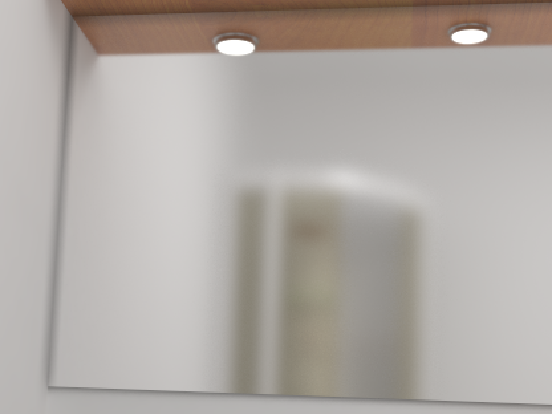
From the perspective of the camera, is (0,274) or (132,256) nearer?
(0,274)

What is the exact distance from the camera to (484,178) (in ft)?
8.60

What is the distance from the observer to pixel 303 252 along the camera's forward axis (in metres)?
2.62

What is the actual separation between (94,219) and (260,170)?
0.40m

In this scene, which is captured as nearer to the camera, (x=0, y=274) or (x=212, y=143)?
(x=0, y=274)

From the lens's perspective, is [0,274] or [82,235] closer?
[0,274]

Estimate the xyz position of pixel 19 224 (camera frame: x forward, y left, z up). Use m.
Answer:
(2.41, 0.53, -0.04)

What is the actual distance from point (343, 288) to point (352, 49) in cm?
55

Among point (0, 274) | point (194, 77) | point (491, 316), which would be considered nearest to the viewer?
point (0, 274)

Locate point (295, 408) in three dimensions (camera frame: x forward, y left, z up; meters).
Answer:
(2.55, -0.04, -0.44)

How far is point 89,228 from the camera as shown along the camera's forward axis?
2683 mm

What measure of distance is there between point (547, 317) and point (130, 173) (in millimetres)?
970

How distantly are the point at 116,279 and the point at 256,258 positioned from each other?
12.7 inches

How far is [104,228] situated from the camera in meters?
2.68

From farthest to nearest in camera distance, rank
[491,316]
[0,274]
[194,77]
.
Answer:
[194,77] → [491,316] → [0,274]

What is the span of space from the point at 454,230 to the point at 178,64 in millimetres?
737

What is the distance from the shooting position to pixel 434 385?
253 cm

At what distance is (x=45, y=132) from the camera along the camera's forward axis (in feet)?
8.51

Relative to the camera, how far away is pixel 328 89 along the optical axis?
270cm

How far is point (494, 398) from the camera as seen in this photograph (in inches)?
98.8

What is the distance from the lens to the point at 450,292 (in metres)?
2.57

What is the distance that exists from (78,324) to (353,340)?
2.03ft

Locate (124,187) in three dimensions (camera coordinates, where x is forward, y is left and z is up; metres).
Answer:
(2.70, 0.35, 0.04)
